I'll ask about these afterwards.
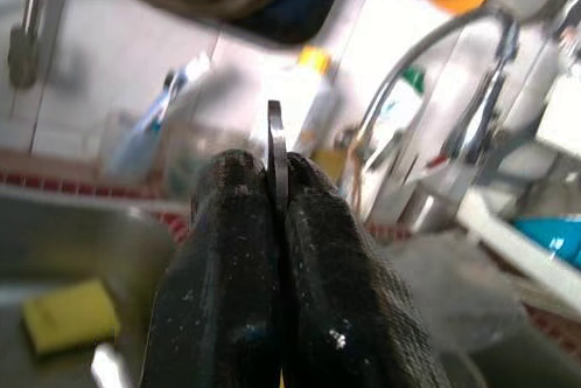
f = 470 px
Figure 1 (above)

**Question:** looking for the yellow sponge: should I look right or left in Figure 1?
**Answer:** left

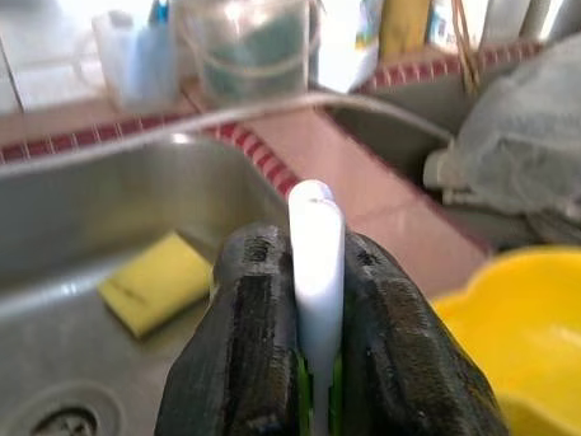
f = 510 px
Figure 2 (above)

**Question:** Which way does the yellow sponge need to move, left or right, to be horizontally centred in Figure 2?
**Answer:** right

